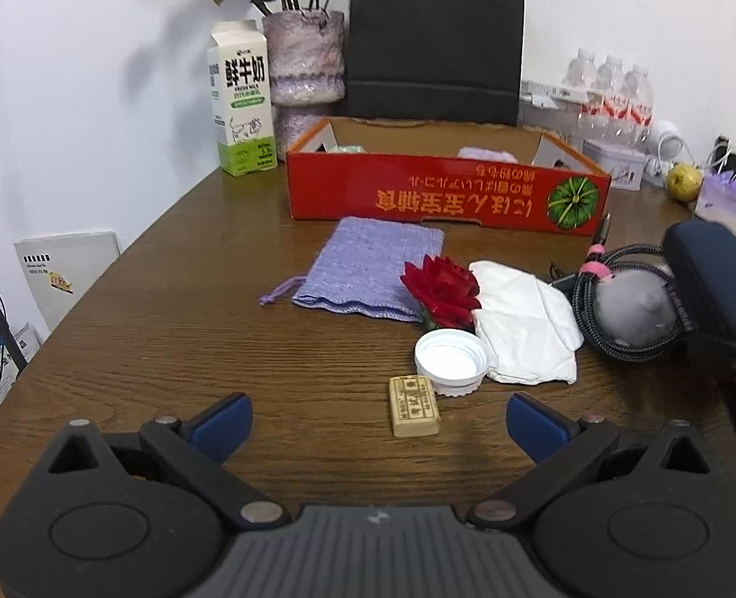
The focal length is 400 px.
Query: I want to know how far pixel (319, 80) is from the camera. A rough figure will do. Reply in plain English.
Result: It's 52 cm away.
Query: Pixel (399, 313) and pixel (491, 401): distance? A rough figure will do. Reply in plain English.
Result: 9 cm
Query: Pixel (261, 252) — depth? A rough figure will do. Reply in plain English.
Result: Pixel (261, 252) sits about 35 cm away.
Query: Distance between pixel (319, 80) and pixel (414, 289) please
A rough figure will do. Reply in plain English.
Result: Straight line: 43 cm.
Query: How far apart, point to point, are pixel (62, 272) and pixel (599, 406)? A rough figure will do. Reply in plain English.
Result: That's roughly 117 cm.
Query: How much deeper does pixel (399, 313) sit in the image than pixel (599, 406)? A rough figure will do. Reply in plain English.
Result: Roughly 7 cm.
